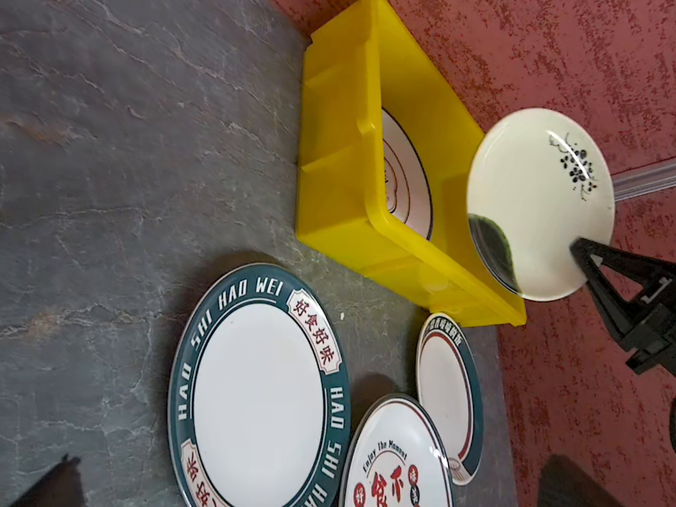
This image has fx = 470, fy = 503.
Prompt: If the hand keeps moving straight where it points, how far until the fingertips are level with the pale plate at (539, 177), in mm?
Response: 320 mm.

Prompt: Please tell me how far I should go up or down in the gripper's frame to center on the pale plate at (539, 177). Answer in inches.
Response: Down: 2.7 in.

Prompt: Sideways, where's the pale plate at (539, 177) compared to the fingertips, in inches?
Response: Right: 8.0 in.

